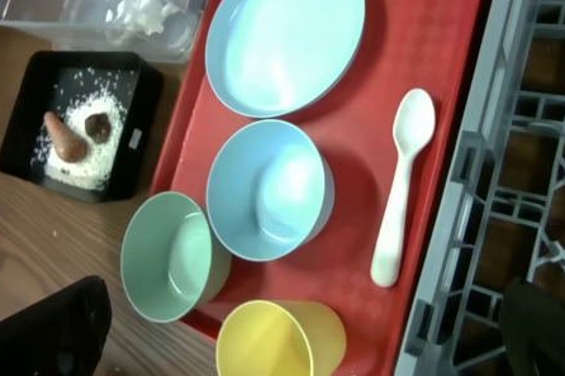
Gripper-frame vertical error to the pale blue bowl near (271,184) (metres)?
down 0.124

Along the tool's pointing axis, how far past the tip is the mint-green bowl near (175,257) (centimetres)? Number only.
26.6

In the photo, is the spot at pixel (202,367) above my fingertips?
no

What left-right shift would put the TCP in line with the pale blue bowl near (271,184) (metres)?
left 0.034

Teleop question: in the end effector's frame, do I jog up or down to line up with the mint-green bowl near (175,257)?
down

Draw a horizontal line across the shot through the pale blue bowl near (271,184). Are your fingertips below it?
yes

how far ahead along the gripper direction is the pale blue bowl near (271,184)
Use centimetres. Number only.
27.0

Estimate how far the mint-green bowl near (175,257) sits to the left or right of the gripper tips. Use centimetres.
left 13.6

